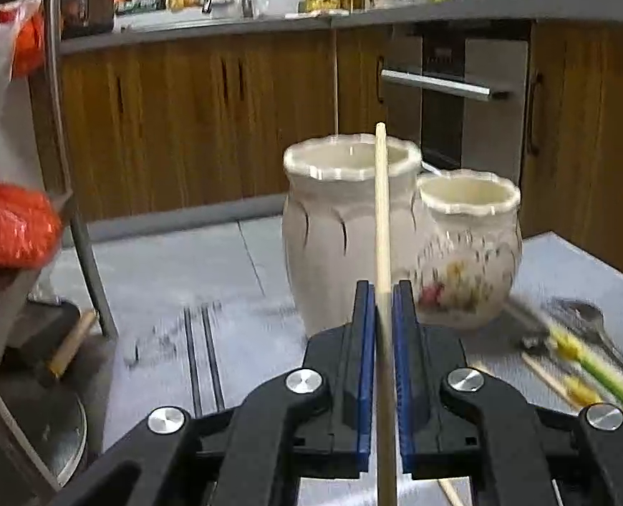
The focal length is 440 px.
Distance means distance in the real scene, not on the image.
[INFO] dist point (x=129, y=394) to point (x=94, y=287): 735 mm
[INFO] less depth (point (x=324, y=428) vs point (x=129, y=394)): Point (x=324, y=428)
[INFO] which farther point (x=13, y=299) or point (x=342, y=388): Point (x=13, y=299)
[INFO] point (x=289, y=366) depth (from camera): 293 mm
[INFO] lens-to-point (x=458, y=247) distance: 275 mm
